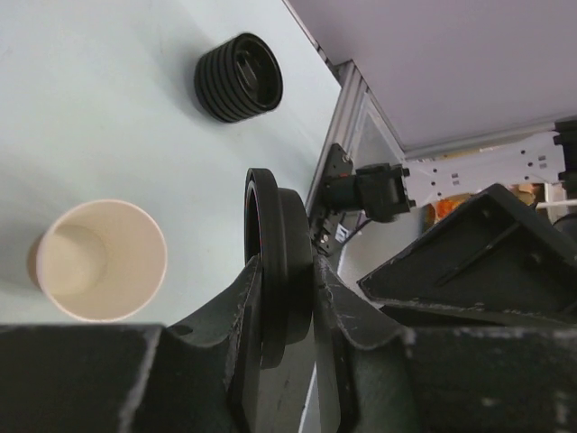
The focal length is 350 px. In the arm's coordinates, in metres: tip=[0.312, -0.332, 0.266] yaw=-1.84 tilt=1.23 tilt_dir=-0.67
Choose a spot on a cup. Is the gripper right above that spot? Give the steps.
Cup: at (101, 256)
Where the gripper would land: (81, 271)
Offset right in the image ≈ 0.016 m
Offset up in the image ≈ 0.014 m
Image right, in the arm's axes = (cos(yaw), sin(yaw)) = (cos(-1.84), sin(-1.84)) = (-0.266, -0.964)
Image up, in the arm's axes = (-sin(yaw), cos(yaw)) = (0.964, -0.266)
Move = offset right × image right + offset up × image up = 0.016 × (-0.266, -0.964) + 0.014 × (0.964, -0.266) = (0.009, -0.019) m
Goal = tip + move = (0.312, -0.332) + (0.009, -0.019) = (0.321, -0.351) m
Distance to move = √(0.009² + (-0.019)²) = 0.021 m
Lined up (within 0.02 m)? 0.021 ≥ 0.02, so no
